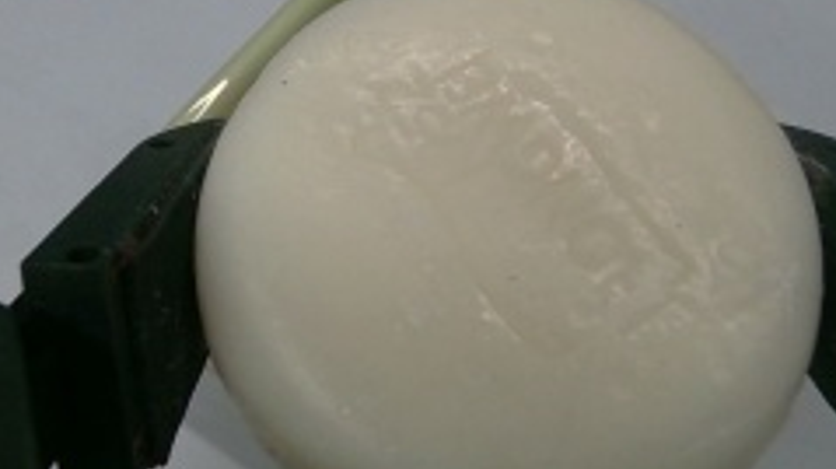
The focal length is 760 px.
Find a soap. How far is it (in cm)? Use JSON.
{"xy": [505, 229], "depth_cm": 7.2}
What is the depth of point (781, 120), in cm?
21.1
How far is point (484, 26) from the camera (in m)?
0.080
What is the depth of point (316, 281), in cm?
7.2
